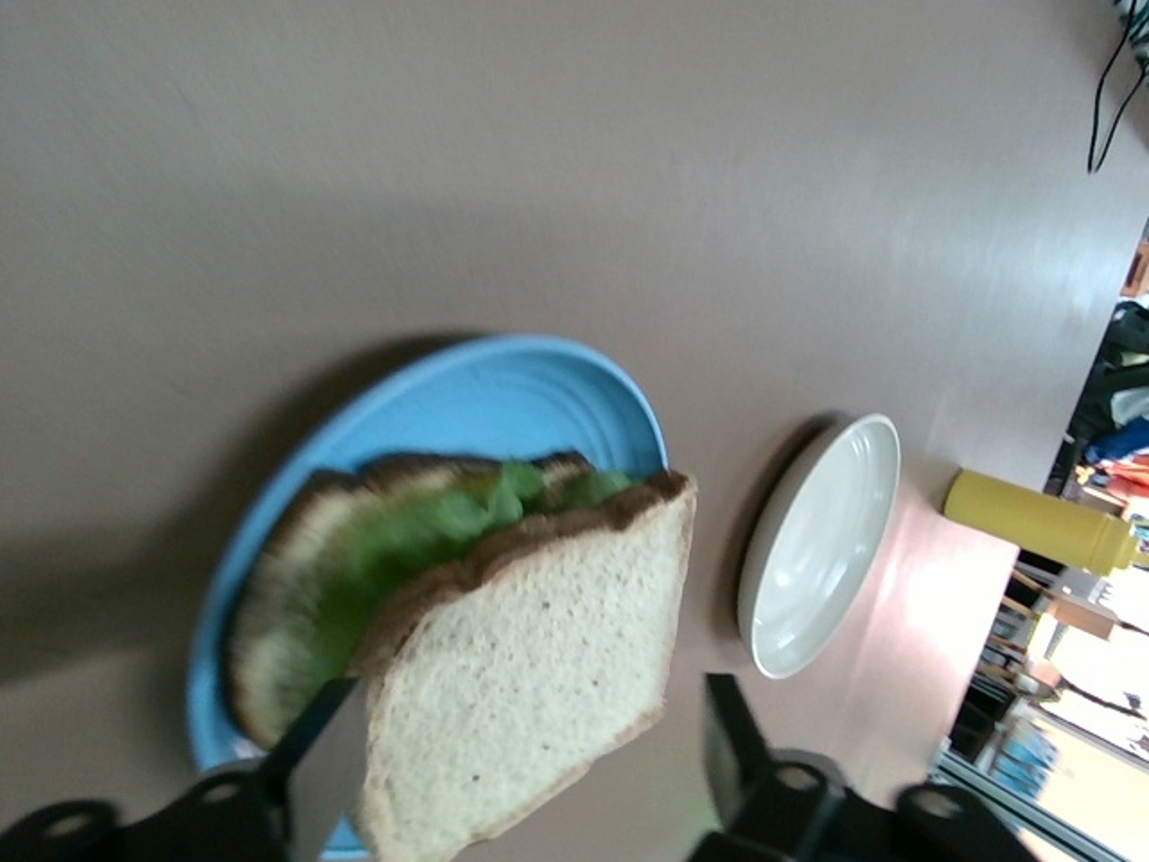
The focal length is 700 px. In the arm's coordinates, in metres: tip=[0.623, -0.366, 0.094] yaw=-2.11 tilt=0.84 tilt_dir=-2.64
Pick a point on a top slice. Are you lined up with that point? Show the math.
Top slice: pixel (539, 667)
Where the gripper would land, going straight down: (445, 625)
Gap right in the image ≈ 0.030 m
Gap up in the image ≈ -0.035 m
Image right, in the arm's axes = (cos(yaw), sin(yaw)) = (cos(-2.11), sin(-2.11)) = (-0.513, -0.858)
Image up, in the arm's axes = (-sin(yaw), cos(yaw)) = (0.858, -0.513)
Move = gap right × image right + gap up × image up = 0.030 × (-0.513, -0.858) + (-0.035) × (0.858, -0.513) = (-0.045, -0.008) m
Goal = tip + move = (0.623, -0.366) + (-0.045, -0.008) = (0.578, -0.374) m
Length of the move = √((-0.045)² + (-0.008)²) = 0.046 m
Lined up (within 0.02 m)? 0.046 ≥ 0.02, so no
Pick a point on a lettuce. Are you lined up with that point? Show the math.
Lettuce: pixel (431, 539)
Where the gripper would land, going straight down: (445, 625)
Gap right in the image ≈ 0.017 m (measured in the arm's xy plane; from this camera angle, the point appears left of the landing spot)
Gap up in the image ≈ 0.005 m
Image right, in the arm's axes = (cos(yaw), sin(yaw)) = (cos(-2.11), sin(-2.11)) = (-0.513, -0.858)
Image up, in the arm's axes = (-sin(yaw), cos(yaw)) = (0.858, -0.513)
Move = gap right × image right + gap up × image up = 0.017 × (-0.513, -0.858) + 0.005 × (0.858, -0.513) = (-0.004, -0.017) m
Goal = tip + move = (0.623, -0.366) + (-0.004, -0.017) = (0.619, -0.383) m
Length of the move = √((-0.004)² + (-0.017)²) = 0.017 m
Lined up (within 0.02 m)? 0.017 < 0.02, so yes
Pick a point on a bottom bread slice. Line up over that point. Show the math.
Bottom bread slice: pixel (270, 611)
Where the gripper would land, going straight down: (445, 625)
Gap right in the image ≈ -0.032 m
Gap up in the image ≈ 0.002 m
Image right, in the arm's axes = (cos(yaw), sin(yaw)) = (cos(-2.11), sin(-2.11)) = (-0.513, -0.858)
Image up, in the arm's axes = (-sin(yaw), cos(yaw)) = (0.858, -0.513)
Move = gap right × image right + gap up × image up = -0.032 × (-0.513, -0.858) + 0.002 × (0.858, -0.513) = (0.018, 0.026) m
Goal = tip + move = (0.623, -0.366) + (0.018, 0.026) = (0.641, -0.340) m
Length of the move = √(0.018² + 0.026²) = 0.032 m
Lined up before the move (within 0.02 m)? 0.032 ≥ 0.02, so no
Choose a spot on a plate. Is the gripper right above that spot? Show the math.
Plate: pixel (503, 387)
Where the gripper would land, going straight down: (445, 625)
Gap right in the image ≈ 0.068 m
Gap up in the image ≈ 0.032 m
Image right, in the arm's axes = (cos(yaw), sin(yaw)) = (cos(-2.11), sin(-2.11)) = (-0.513, -0.858)
Image up, in the arm's axes = (-sin(yaw), cos(yaw)) = (0.858, -0.513)
Move = gap right × image right + gap up × image up = 0.068 × (-0.513, -0.858) + 0.032 × (0.858, -0.513) = (-0.007, -0.075) m
Goal = tip + move = (0.623, -0.366) + (-0.007, -0.075) = (0.616, -0.441) m
Length of the move = √((-0.007)² + (-0.075)²) = 0.075 m
Lined up (within 0.02 m)? 0.075 ≥ 0.02, so no
